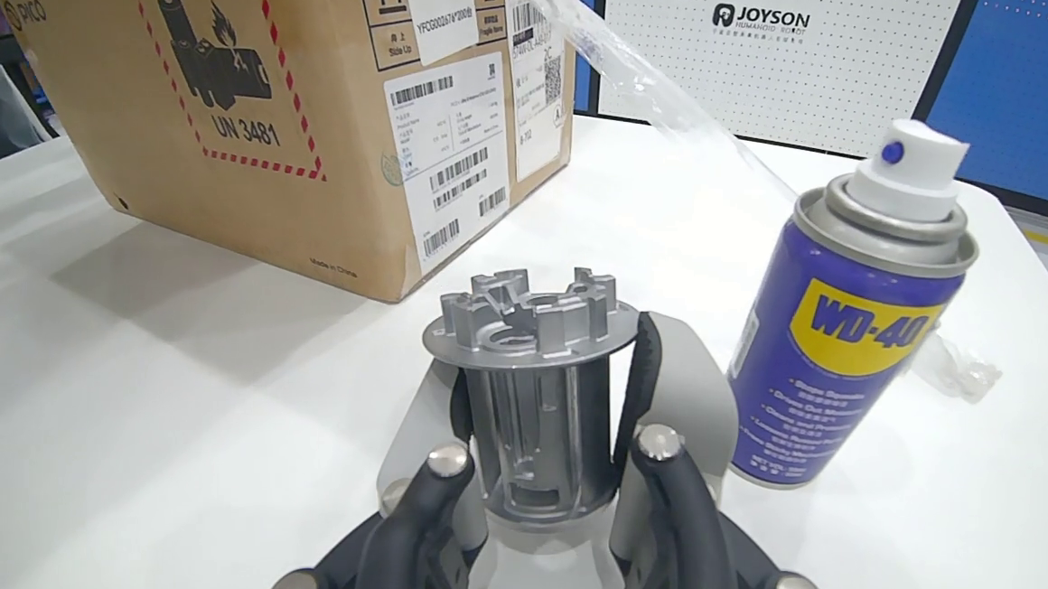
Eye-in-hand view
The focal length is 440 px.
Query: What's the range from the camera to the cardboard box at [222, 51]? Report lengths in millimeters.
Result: Roughly 170 millimeters.
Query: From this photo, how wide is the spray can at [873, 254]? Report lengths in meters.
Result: 0.042 meters, roughly.
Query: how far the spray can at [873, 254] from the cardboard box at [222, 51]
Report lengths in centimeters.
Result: I get 24.4 centimeters.
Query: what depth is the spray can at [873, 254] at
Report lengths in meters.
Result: 0.093 meters.
